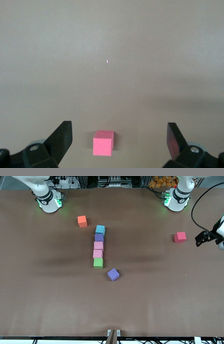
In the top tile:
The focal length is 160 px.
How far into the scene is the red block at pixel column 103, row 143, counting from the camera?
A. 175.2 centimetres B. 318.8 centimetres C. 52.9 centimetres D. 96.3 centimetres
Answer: C.
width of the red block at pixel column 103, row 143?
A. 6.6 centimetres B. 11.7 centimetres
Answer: A.
